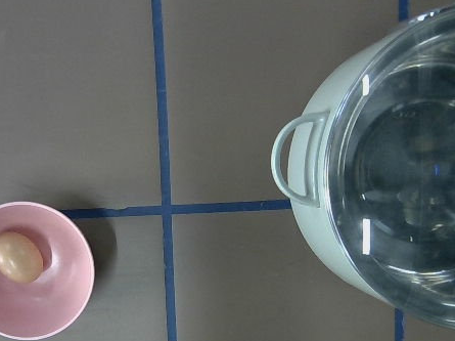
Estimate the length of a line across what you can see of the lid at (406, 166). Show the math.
Real span ≈ 21.5 cm
Edges: (406, 27), (406, 310)
Apparent span = 310 − 27 = 283 px
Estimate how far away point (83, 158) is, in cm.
49.2
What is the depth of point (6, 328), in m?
0.46
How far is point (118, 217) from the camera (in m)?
0.50
